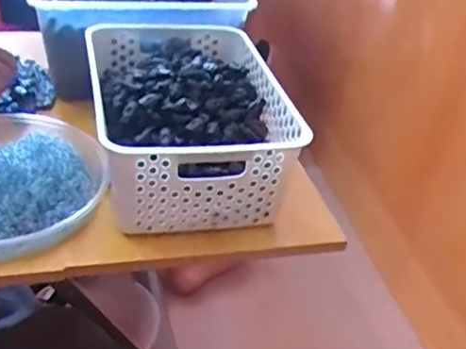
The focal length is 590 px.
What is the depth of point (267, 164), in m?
0.63
